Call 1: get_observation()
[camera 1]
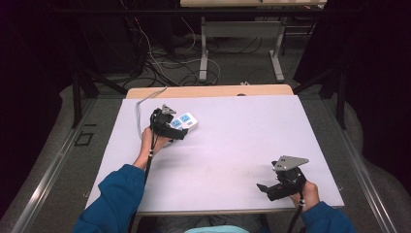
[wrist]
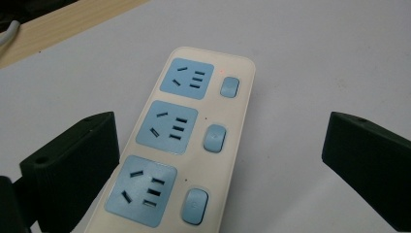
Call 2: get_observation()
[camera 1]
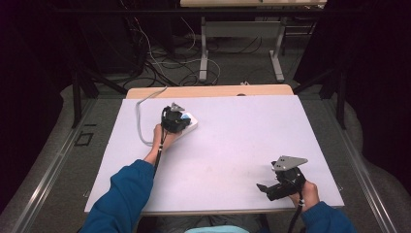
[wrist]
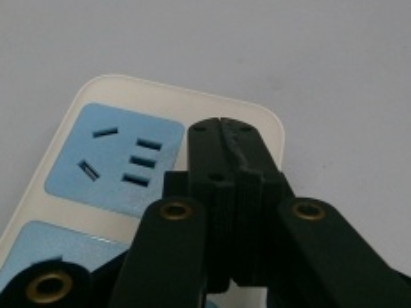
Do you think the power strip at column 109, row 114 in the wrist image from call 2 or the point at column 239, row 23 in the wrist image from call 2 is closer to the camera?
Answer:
The power strip at column 109, row 114 in the wrist image from call 2
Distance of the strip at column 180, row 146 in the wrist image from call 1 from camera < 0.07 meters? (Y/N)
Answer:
N
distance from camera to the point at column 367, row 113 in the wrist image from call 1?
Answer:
~0.171 meters
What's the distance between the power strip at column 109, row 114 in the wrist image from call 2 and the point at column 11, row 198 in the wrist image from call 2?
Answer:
~0.051 meters
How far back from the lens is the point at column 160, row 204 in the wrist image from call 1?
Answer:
~0.117 meters
